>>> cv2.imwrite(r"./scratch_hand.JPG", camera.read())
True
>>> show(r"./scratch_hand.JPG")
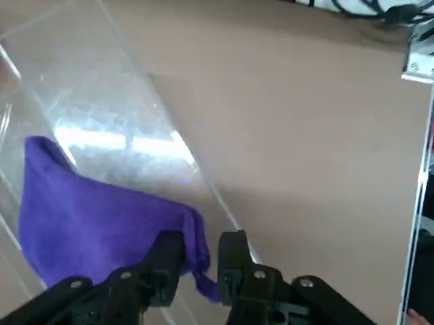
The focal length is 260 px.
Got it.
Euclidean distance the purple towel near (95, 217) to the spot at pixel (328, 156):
0.289 m.
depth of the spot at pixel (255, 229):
0.340 m.
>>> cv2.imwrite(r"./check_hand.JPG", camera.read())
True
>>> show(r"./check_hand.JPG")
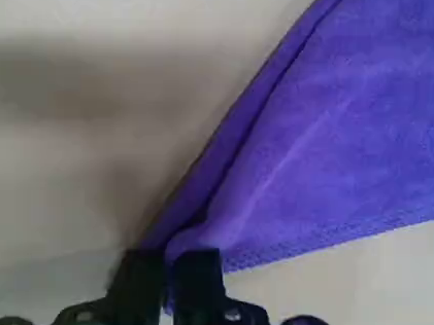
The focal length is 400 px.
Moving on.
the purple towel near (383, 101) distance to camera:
0.162 m.
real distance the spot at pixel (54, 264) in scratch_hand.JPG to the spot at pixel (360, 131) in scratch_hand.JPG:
0.380 m.
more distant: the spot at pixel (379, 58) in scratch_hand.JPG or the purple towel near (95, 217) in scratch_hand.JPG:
The spot at pixel (379, 58) in scratch_hand.JPG.
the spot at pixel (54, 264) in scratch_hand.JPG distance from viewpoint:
0.220 m.
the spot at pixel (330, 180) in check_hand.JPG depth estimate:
0.171 m.
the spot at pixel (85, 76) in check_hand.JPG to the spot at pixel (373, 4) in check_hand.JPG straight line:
0.107 m.
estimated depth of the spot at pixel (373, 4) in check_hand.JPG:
0.145 m.
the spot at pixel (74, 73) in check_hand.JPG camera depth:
0.136 m.
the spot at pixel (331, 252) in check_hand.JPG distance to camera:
0.202 m.
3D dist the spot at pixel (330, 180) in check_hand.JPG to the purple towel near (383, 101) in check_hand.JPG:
0.039 m.
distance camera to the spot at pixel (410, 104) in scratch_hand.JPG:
0.360 m.
